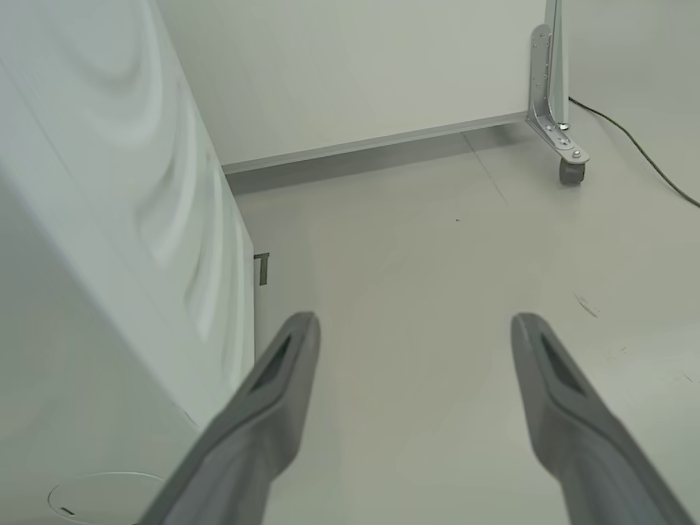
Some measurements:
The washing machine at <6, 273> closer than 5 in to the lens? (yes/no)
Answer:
no
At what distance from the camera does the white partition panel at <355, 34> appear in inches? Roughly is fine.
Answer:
36
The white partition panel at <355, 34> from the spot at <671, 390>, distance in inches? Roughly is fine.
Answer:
30
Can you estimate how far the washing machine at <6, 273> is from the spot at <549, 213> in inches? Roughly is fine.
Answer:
32
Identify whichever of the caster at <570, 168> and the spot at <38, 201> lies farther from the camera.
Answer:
caster at <570, 168>
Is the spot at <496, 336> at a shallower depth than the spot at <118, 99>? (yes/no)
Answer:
no
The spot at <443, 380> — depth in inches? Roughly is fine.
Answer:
25
